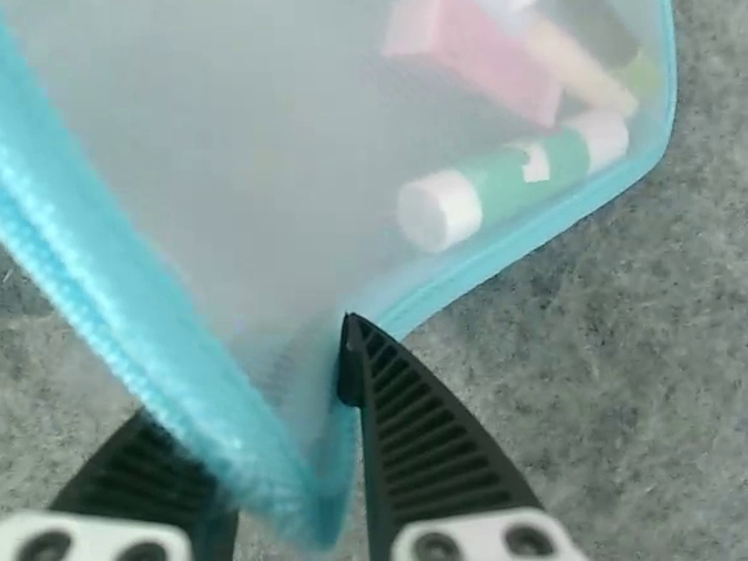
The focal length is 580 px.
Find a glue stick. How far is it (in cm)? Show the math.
Location: (510, 175)
Opposite edges: (500, 148), (526, 207)
Apparent size = sqrt((526 - 500)**2 + (207 - 148)**2) = 64 px
Real size ~ 2.0 cm
Depth = focal length * real size / apparent size = 580 * 2.0 / 64 = 18.1 cm
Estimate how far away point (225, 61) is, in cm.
16.1
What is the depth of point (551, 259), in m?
0.204
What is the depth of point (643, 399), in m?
0.215
